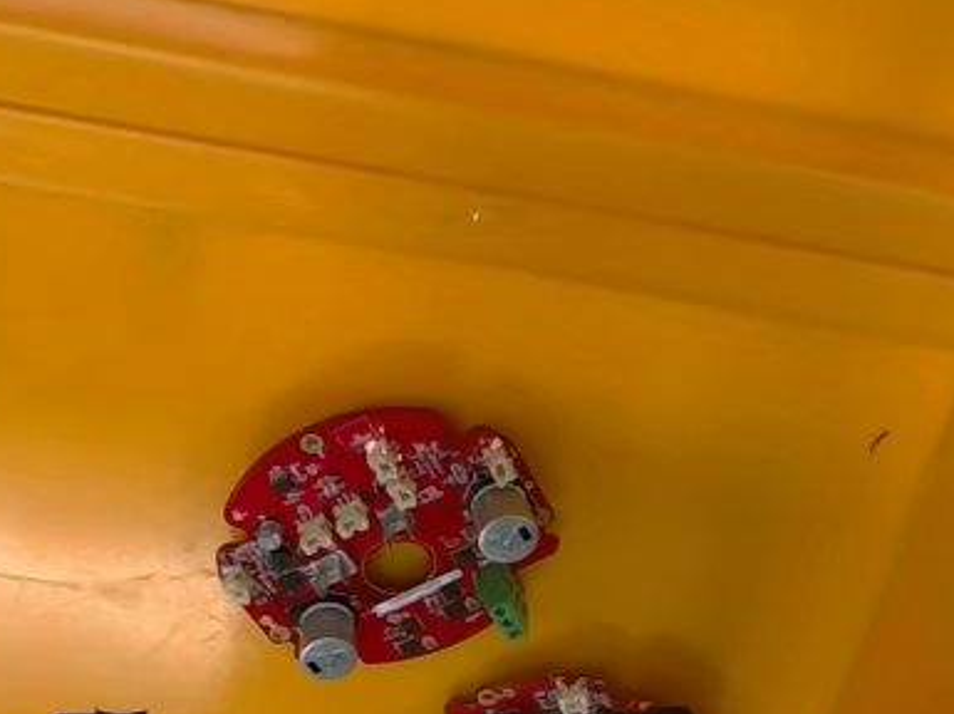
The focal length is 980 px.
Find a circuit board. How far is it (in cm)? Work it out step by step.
Position in the image: (323, 511)
Edges: (244, 604), (523, 464)
Size in pixels = sqrt((523 - 244)**2 + (604 - 464)**2) = 312 px
Real size ~ 8.9 cm
Distance from the camera = focal length * real size / size in pixels = 980 * 8.9 / 312 = 28.0 cm
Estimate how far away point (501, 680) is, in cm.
30.0
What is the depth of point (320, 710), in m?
0.30
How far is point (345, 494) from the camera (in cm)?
26.2
